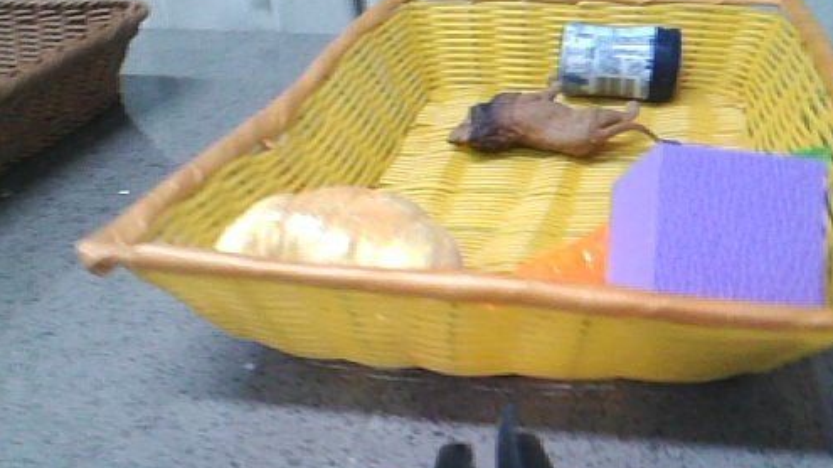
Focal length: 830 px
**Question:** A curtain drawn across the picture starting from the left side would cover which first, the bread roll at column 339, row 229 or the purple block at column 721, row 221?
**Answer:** the bread roll

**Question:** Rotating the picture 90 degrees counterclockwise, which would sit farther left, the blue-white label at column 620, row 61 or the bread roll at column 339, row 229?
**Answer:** the blue-white label

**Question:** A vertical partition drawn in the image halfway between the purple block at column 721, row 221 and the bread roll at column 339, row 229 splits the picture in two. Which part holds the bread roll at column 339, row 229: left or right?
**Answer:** left

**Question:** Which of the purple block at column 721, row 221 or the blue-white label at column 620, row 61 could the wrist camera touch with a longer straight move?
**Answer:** the blue-white label

